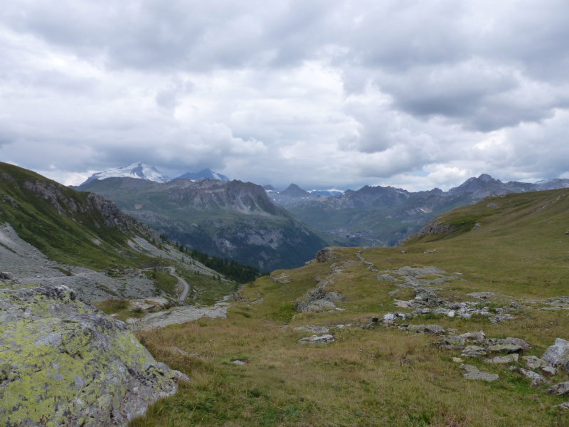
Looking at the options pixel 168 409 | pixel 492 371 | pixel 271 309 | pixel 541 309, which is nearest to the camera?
pixel 168 409

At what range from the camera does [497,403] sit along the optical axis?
39.5 ft

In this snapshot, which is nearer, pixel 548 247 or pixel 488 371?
pixel 488 371

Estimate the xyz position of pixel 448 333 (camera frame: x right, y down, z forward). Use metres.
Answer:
(13.14, 9.61, 22.44)

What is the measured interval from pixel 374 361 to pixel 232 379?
30.4 feet

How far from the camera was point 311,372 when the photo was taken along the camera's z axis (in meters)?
15.8

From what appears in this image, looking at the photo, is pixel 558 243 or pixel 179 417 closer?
pixel 179 417

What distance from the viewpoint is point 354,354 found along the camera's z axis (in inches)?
738

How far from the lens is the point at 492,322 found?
24422 millimetres

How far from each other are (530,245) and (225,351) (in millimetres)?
80812

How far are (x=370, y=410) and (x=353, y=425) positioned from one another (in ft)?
5.75

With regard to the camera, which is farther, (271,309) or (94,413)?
(271,309)

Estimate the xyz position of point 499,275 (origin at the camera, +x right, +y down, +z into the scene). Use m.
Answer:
(35.96, 10.40, 46.78)

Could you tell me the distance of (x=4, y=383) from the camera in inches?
287

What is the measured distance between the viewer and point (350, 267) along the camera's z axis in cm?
7650

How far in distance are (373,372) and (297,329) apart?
50.5 feet

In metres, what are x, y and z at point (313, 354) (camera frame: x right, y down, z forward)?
(2.01, 9.84, 19.50)

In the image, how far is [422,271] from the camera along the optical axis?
2233 inches

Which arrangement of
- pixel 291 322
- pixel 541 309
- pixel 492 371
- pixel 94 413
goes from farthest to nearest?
pixel 291 322, pixel 541 309, pixel 492 371, pixel 94 413

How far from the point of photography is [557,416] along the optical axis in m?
10.7

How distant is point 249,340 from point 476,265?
172 ft

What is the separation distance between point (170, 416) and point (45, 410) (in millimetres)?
3548

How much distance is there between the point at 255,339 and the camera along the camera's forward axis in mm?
25969
